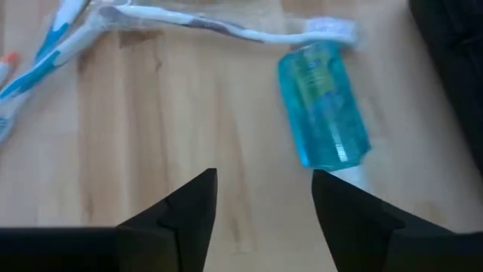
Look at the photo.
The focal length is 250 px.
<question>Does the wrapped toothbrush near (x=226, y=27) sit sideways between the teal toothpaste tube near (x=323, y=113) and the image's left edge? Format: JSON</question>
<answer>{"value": "yes"}</answer>
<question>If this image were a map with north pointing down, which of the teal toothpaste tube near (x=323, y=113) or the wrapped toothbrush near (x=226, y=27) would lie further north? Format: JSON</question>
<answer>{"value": "the teal toothpaste tube"}</answer>
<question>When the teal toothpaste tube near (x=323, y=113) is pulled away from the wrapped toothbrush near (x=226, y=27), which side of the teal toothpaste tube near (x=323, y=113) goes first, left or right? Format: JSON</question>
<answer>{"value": "right"}</answer>
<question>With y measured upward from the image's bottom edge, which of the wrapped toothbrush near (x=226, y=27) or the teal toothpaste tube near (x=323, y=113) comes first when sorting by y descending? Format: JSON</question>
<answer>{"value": "the wrapped toothbrush"}</answer>
